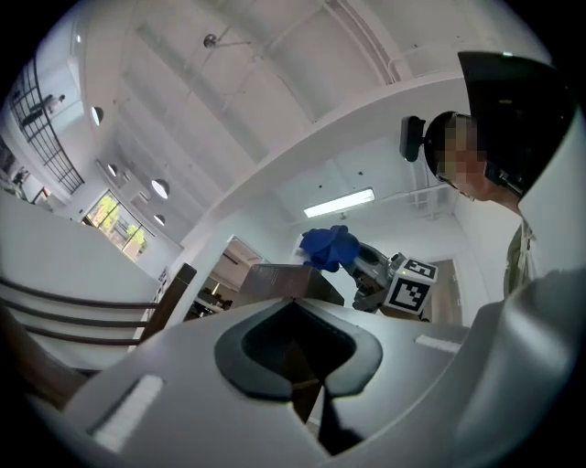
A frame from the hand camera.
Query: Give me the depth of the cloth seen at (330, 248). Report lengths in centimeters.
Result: 25
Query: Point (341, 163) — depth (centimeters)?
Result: 230
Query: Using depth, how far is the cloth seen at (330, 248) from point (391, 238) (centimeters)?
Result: 261
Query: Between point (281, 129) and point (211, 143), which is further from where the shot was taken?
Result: point (211, 143)
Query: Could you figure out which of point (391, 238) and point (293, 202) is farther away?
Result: point (293, 202)
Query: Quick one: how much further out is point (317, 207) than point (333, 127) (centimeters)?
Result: 158
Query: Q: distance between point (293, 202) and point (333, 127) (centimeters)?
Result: 277
